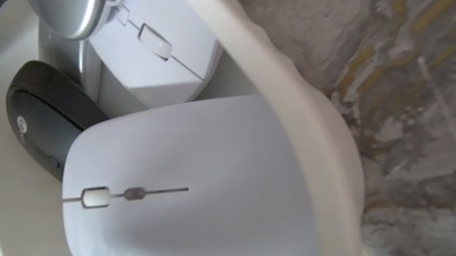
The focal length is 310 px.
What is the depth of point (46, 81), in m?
0.17
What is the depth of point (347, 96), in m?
0.11
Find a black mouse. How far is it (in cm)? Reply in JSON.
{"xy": [52, 110], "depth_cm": 16.6}
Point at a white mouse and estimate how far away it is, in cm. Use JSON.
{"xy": [155, 44], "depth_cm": 14.4}
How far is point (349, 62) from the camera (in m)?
0.11
